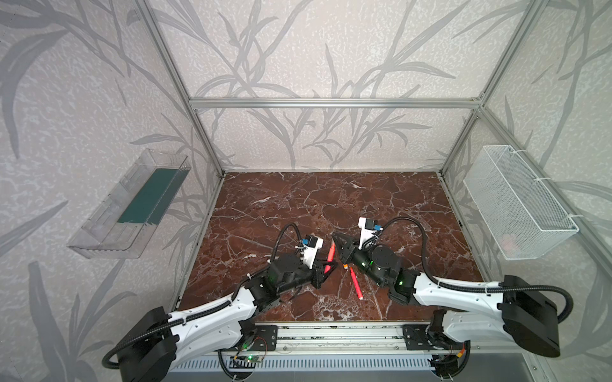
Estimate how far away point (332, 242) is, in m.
0.73
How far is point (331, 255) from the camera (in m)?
0.74
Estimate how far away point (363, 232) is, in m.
0.67
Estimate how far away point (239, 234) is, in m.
1.00
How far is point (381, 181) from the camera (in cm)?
120.5
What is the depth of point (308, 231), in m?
1.01
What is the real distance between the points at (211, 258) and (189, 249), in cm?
14.3
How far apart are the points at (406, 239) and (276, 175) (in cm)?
70.0
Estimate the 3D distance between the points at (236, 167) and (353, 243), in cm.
85.6
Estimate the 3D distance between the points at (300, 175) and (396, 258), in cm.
76.0
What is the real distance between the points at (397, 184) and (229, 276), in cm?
86.6
